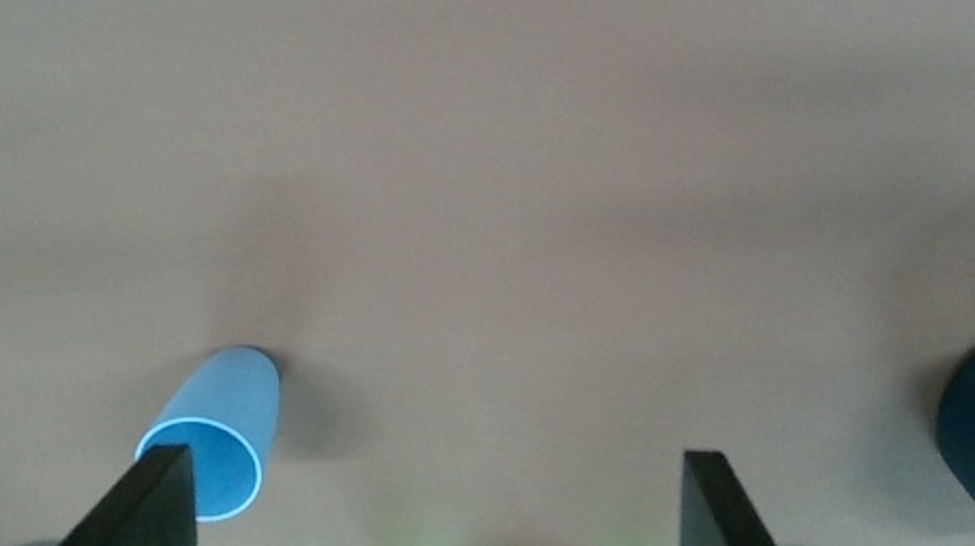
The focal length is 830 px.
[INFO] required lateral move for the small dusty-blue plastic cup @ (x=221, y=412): left
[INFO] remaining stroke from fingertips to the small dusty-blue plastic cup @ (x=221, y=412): 34.0 cm
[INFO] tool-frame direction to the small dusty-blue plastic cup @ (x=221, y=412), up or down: down
